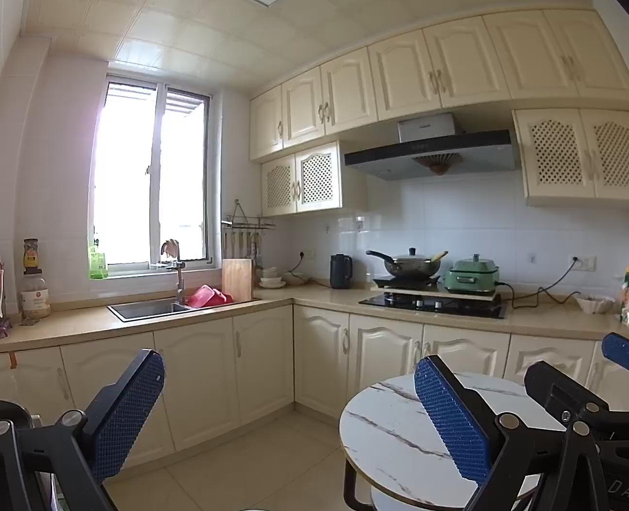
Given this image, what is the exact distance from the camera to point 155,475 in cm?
98.3

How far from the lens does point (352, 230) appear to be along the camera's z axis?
216.3 cm

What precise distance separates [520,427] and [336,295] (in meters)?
1.771

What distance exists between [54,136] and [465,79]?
7.086 feet

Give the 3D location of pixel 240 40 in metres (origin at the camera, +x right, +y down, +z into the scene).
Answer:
(-0.420, -1.337, 1.521)

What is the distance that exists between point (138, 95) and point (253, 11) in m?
0.984

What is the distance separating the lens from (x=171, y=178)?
6.091 ft

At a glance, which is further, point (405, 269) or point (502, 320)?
point (405, 269)

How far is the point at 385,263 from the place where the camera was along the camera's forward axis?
5.358ft

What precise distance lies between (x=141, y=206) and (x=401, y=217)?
165.1 cm

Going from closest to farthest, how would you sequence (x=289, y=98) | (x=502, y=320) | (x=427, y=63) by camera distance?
1. (x=502, y=320)
2. (x=427, y=63)
3. (x=289, y=98)

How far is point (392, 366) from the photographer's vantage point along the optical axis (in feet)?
4.631

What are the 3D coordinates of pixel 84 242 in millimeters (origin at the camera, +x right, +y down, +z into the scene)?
(-1194, -83, 1284)

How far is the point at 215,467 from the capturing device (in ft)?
3.691

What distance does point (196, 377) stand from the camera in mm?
1228

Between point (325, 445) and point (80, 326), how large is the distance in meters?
1.289

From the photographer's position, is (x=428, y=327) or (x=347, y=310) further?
(x=347, y=310)

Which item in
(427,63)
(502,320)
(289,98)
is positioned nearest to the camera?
(502,320)

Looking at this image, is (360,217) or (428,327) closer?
(428,327)

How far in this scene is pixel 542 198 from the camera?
1150 millimetres

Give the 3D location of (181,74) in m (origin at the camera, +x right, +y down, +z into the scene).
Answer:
(-0.920, -1.321, 1.782)

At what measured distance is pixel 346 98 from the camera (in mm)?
1663

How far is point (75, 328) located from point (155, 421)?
0.524 meters
